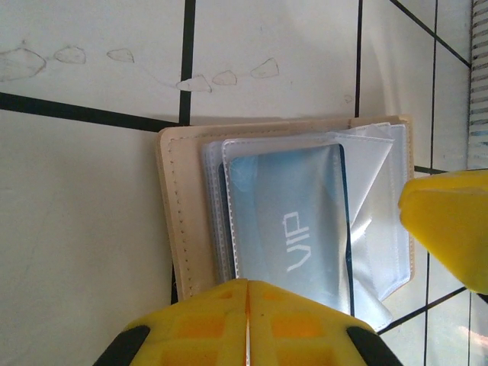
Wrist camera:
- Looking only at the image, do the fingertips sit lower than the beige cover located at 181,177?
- yes
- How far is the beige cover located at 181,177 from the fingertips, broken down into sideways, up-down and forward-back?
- 2.0 centimetres left, 3.3 centimetres up, 1.5 centimetres forward
